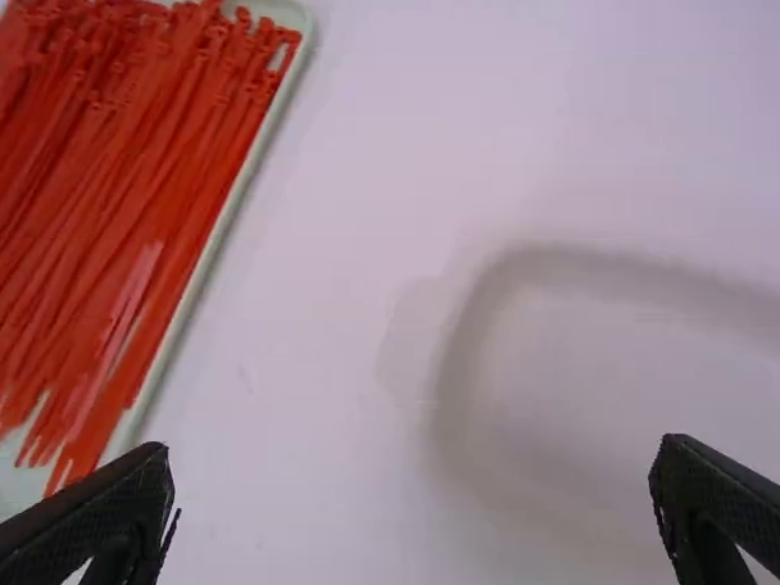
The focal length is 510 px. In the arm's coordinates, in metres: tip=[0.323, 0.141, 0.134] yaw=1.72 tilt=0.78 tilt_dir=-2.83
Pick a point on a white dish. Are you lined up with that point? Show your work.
White dish: at (616, 380)
Where the gripper would land if lowered straight down: (471, 455)
Offset right in the picture ≈ 0.074 m
Offset up in the picture ≈ 0.035 m
Picture right, in the arm's axes = (cos(yaw), sin(yaw)) = (cos(1.72), sin(1.72)) = (-0.149, 0.989)
Picture up, in the arm's axes = (-sin(yaw), cos(yaw)) = (-0.989, -0.149)
Move = offset right × picture right + offset up × picture up = 0.074 × (-0.149, 0.989) + 0.035 × (-0.989, -0.149) = (-0.046, 0.068) m
Target = tip + move = (0.323, 0.141) + (-0.046, 0.068) = (0.277, 0.209) m
Length of the move = √((-0.046)² + 0.068²) = 0.082 m
Lined up (within 0.02 m)? 0.082 ≥ 0.02, so no
